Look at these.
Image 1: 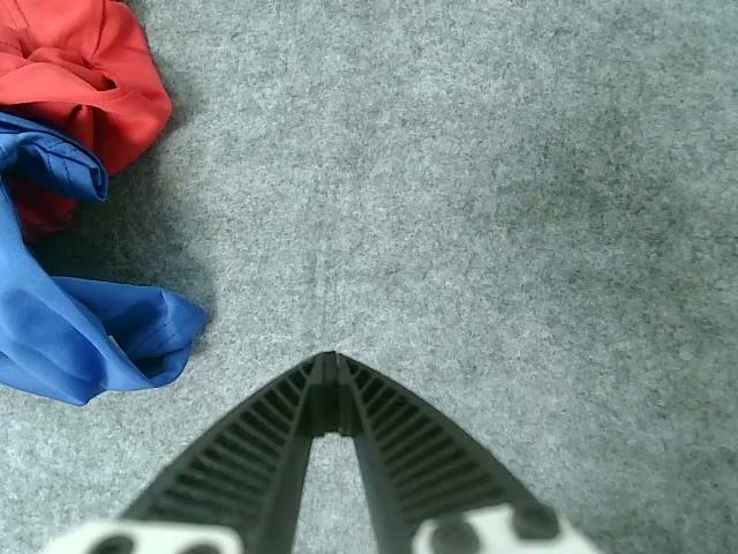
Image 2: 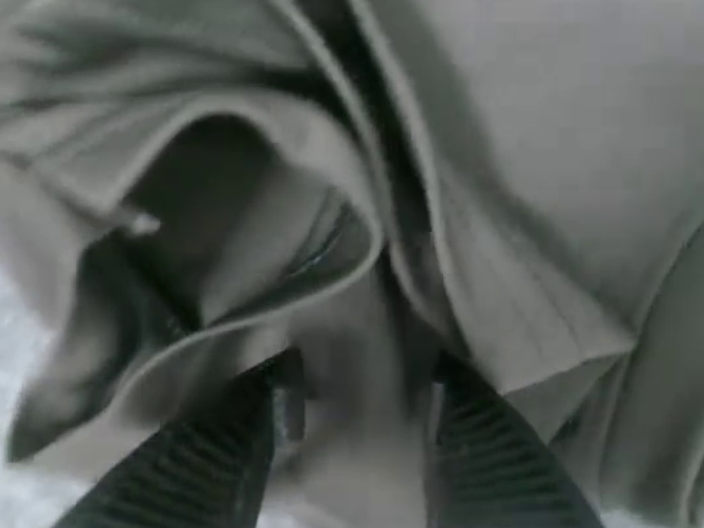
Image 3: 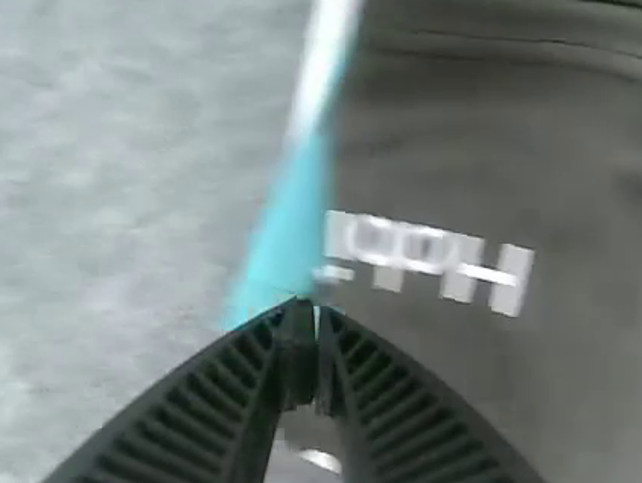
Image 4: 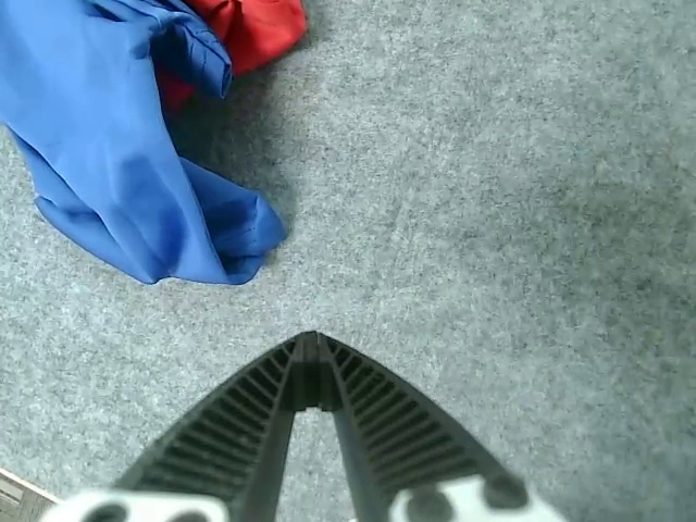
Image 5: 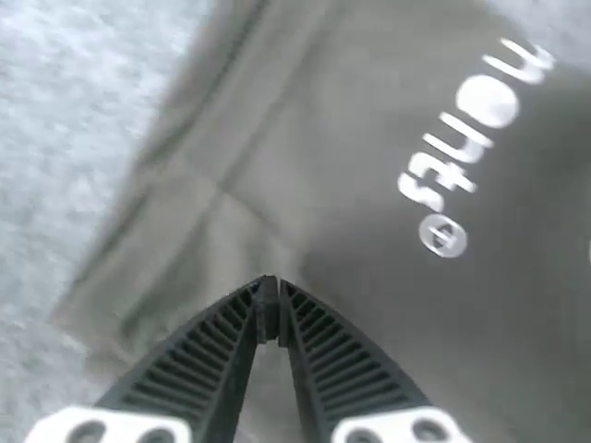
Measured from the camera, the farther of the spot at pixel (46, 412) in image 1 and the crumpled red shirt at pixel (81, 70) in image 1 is the spot at pixel (46, 412) in image 1.
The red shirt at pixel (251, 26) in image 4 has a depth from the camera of 26.2 centimetres.
